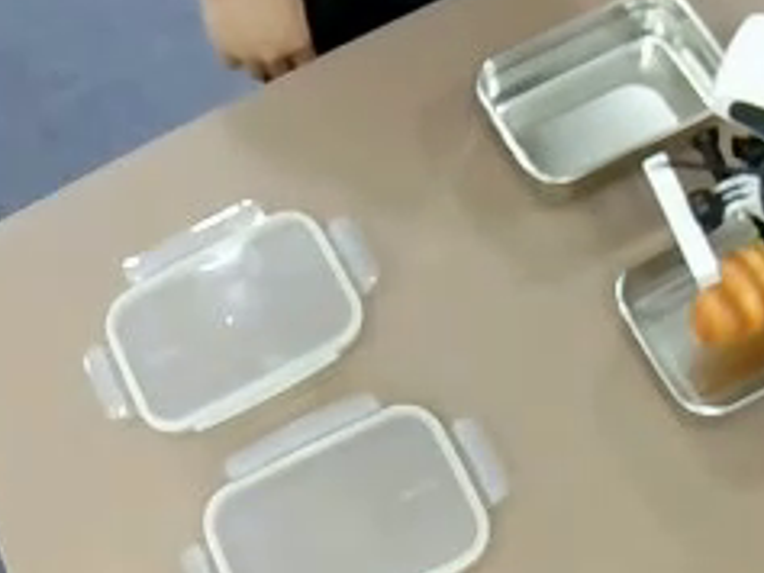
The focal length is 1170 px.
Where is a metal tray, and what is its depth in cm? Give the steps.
Position in the image: (607, 85)
Opposite edges: (505, 137), (707, 36)
Size in the image = √((707 - 505)² + (137 - 36)²) = 226 px
Physical size ≈ 18.3 cm
Depth = focal length · physical size / size in the image = 1170 · 18.3 / 226 = 94.7 cm
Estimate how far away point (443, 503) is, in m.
0.81
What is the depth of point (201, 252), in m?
0.92
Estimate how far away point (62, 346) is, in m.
0.91
